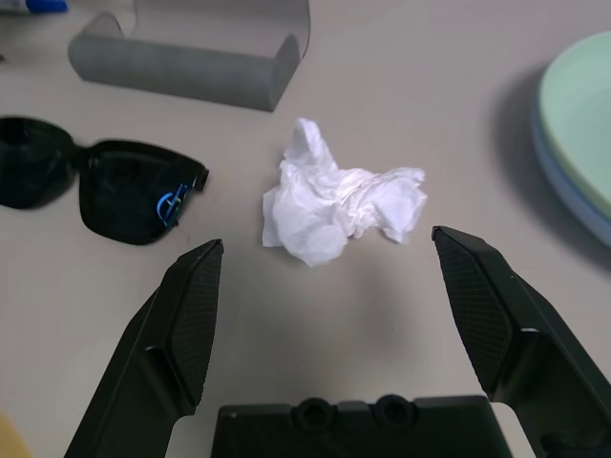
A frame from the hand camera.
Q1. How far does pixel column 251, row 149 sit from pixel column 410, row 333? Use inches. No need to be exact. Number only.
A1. 5

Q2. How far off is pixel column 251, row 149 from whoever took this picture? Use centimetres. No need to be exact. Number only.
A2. 22

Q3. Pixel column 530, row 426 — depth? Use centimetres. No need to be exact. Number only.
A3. 8

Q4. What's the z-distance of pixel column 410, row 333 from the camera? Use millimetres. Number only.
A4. 156

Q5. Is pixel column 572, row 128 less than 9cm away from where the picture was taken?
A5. Nope

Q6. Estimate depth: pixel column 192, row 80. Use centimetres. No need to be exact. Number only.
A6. 25

